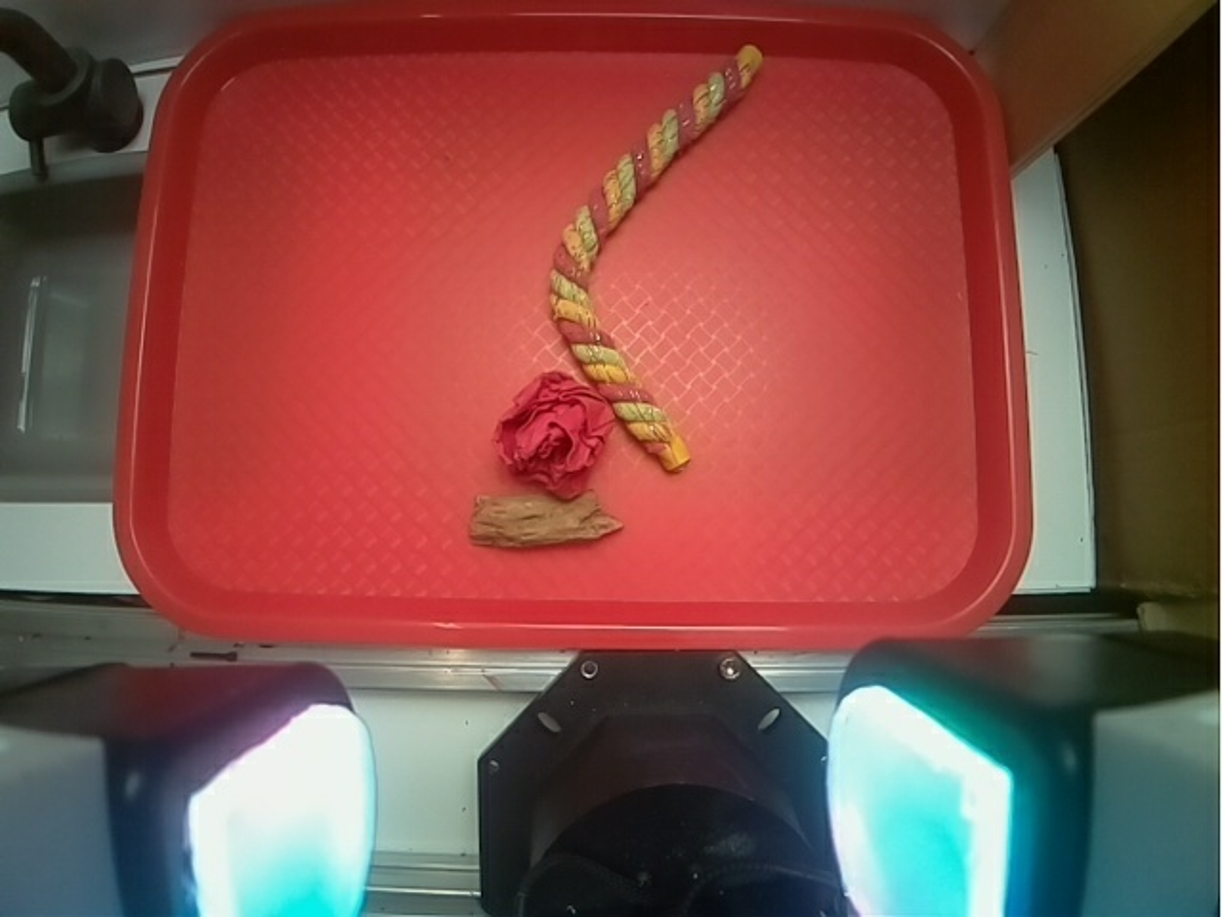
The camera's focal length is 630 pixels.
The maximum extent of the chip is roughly 6.2 cm.
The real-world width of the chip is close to 2.1 cm.
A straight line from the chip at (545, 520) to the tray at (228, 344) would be 17.3 cm long.
